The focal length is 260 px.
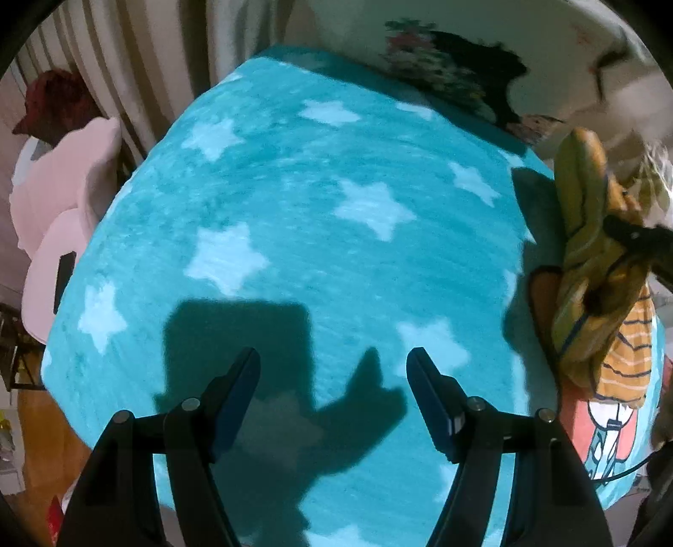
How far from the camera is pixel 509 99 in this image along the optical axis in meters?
0.186

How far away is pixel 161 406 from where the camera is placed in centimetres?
12.4

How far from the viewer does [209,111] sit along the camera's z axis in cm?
18.9

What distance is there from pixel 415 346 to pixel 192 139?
0.789ft

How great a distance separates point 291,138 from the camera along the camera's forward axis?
19.5 cm

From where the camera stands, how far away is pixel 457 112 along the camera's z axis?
0.787ft

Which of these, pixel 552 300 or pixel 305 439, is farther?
pixel 552 300

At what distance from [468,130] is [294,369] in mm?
296

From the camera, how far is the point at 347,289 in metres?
0.165

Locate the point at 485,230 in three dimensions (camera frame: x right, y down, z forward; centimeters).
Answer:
(12.9, -3.8, 19.8)

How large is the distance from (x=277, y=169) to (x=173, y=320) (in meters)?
0.132

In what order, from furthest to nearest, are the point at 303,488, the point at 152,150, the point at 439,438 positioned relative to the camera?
the point at 152,150 → the point at 303,488 → the point at 439,438

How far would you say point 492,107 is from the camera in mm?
214

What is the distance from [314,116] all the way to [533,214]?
24.7 cm

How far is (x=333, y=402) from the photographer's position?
14.3 cm

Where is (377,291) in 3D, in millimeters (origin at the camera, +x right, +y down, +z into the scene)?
(26, 12, 168)

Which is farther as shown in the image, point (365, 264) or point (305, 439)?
point (365, 264)

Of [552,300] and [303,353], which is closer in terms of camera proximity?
[303,353]

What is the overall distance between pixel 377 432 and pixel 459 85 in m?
0.327

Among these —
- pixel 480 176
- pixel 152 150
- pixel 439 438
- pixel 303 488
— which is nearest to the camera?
pixel 439 438

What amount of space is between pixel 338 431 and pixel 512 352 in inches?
5.86

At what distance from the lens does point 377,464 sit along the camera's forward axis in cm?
13.3

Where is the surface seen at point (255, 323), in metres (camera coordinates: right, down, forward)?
(-0.049, 0.030, 0.151)
